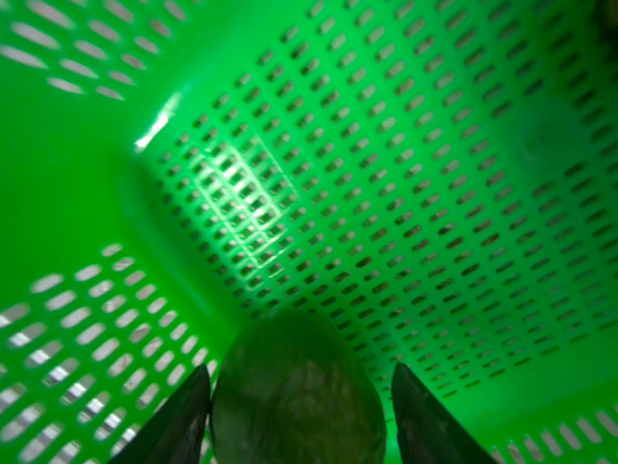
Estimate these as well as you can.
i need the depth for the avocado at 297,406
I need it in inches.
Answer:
Around 3.1 in
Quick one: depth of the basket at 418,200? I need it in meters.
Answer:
Around 0.118 m
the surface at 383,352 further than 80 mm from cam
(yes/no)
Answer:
Yes
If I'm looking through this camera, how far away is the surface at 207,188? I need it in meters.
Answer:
Around 0.124 m
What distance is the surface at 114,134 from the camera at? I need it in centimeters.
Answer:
Around 10.9 cm
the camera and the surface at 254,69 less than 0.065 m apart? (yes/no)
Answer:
No
